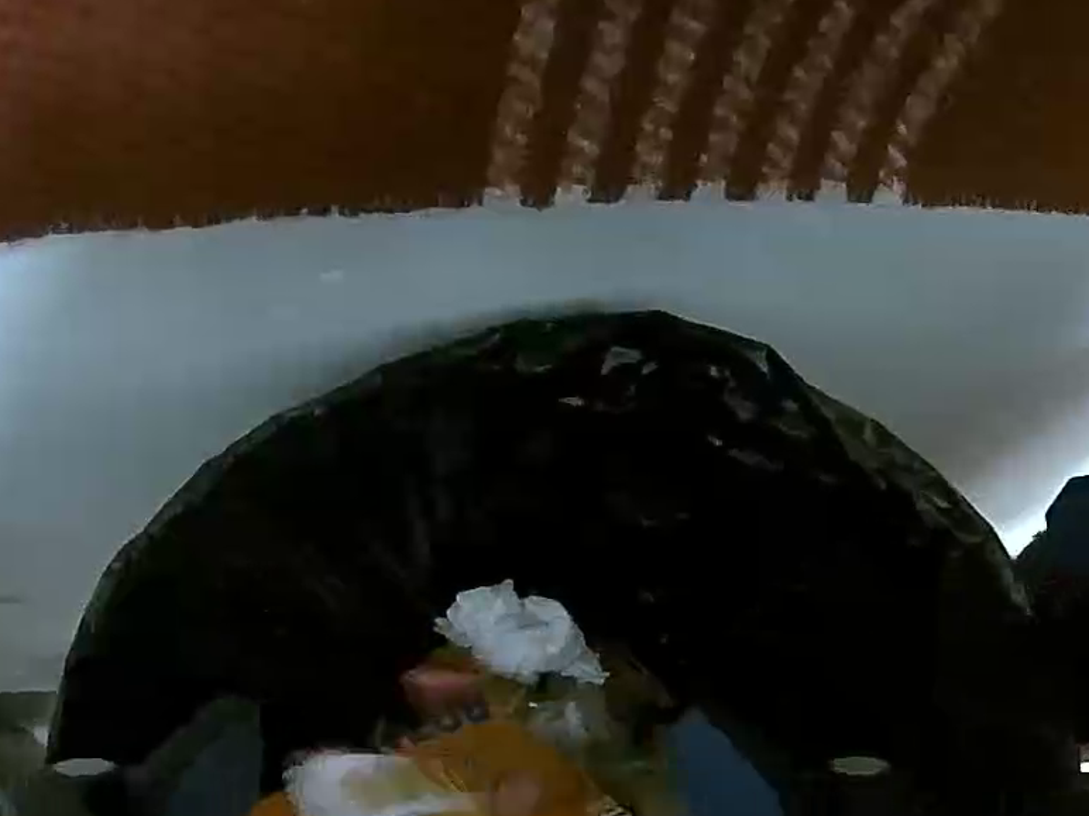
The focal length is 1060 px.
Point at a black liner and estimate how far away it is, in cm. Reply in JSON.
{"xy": [557, 478], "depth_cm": 33.7}
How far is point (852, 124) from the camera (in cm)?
18.2
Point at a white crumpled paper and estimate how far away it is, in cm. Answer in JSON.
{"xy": [515, 633], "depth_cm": 36.2}
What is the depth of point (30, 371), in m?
0.303
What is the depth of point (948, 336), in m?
0.350
